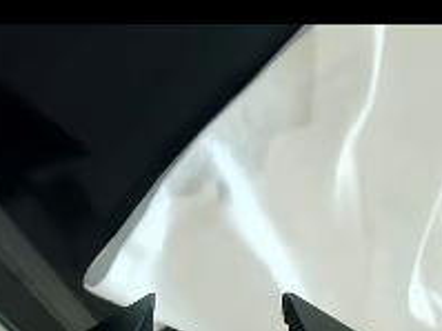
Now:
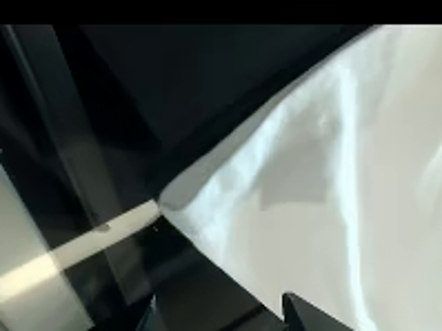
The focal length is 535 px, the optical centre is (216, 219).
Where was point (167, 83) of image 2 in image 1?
[62, 192]
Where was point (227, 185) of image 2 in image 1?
[138, 257]
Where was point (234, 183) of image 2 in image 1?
[143, 253]
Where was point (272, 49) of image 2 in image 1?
[143, 145]
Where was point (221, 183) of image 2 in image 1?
[130, 256]
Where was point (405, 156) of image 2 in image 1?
[311, 193]
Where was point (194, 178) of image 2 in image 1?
[105, 258]
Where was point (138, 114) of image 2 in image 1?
[46, 220]
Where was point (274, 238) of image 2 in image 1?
[208, 289]
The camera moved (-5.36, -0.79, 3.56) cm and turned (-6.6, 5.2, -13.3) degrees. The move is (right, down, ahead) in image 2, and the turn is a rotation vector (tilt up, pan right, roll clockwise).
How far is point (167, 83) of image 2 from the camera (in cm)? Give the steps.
Same point in image 1: (62, 192)
Lens distortion: small
Corrected for the turn = (62, 192) rotated by (6.6, -5.2, 13.3) degrees = (23, 86)
Parallax in x = 23 - 167 = -144 px
Pixels from centre = 23 - 216 = -193 px
Depth = (focal length · move right - pixels from centre · move ahead) / parallax = (535 · (-5.36) - (-193) · 3.56) / (-144) = (-2867.6 - (-687.08)) / (-144) = -2180.52 / (-144) = 15.1 cm
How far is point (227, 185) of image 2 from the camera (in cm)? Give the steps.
Same point in image 1: (138, 257)
Lens distortion: small
Corrected for the turn = (138, 257) rotated by (6.6, -5.2, 13.3) degrees = (88, 171)
Parallax in x = 88 - 227 = -139 px
Pixels from centre = 88 - 216 = -128 px
Depth = (focal length · move right - pixels from centre · move ahead) / parallax = (535 · (-5.36) - (-128) · 3.56) / (-139) = (-2867.6 - (-455.68)) / (-139) = -2411.92 / (-139) = 17.4 cm
